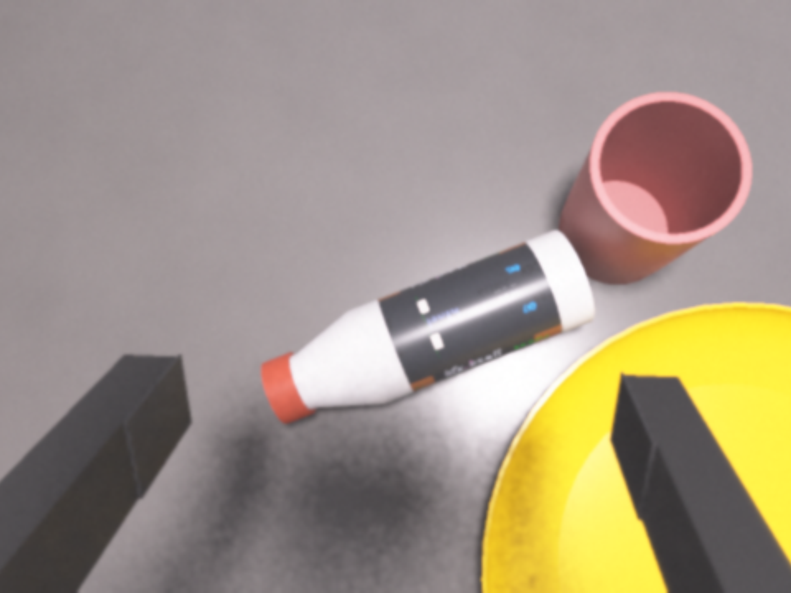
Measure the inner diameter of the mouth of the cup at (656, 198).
~5.2 cm
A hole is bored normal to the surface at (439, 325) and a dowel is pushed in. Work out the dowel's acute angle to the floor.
~86 degrees
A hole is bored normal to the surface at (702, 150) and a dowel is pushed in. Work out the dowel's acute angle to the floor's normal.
~90 degrees
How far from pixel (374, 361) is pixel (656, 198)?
~16.2 cm
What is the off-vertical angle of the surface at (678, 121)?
~0 degrees
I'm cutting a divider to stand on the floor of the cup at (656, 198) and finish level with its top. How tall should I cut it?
~8.3 cm
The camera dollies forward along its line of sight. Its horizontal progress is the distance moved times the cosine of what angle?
~78 degrees
